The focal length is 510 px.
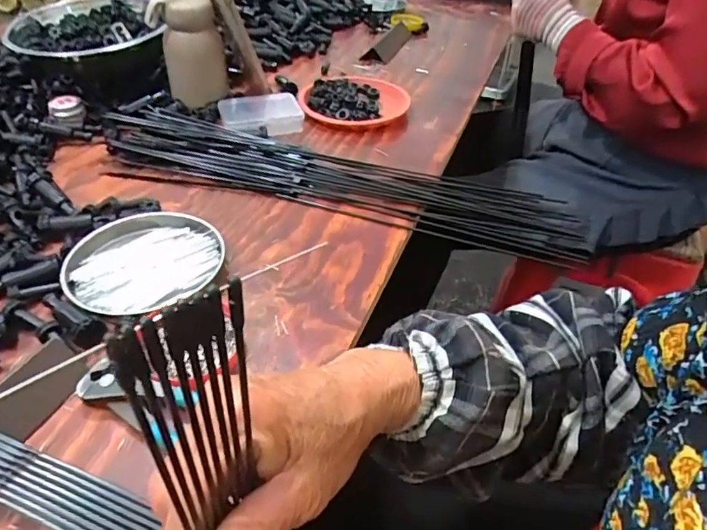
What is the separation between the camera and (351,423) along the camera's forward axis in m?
0.237

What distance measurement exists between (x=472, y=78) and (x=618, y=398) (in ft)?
2.363

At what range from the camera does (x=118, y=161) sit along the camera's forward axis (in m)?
0.591

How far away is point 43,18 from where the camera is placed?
0.707 meters

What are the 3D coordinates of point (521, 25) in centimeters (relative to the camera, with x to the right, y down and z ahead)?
(25.4, -36.2, 75.8)

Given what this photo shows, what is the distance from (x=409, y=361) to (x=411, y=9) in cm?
105.0

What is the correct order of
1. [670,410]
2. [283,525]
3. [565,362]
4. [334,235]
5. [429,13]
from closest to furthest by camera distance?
[283,525] < [670,410] < [565,362] < [334,235] < [429,13]

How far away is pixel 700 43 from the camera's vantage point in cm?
59.5

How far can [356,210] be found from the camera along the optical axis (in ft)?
1.800

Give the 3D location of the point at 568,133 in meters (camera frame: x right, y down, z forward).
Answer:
(0.403, -0.247, 0.950)

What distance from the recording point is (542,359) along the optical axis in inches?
11.85

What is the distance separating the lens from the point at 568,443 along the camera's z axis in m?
0.313

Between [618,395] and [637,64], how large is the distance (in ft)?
1.801

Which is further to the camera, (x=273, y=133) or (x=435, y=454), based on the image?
(x=273, y=133)

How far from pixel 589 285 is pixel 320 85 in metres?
0.650

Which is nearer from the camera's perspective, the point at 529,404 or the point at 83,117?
the point at 529,404

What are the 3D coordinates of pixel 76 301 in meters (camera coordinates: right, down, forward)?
(-0.225, 0.029, 0.412)

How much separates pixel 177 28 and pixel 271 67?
0.200 m

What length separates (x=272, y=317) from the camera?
42.8 cm

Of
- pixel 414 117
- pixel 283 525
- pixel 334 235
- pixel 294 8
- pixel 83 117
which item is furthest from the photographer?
pixel 294 8

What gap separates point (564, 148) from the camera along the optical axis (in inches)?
35.67

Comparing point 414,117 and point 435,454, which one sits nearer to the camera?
point 435,454

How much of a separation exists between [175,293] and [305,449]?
255 millimetres
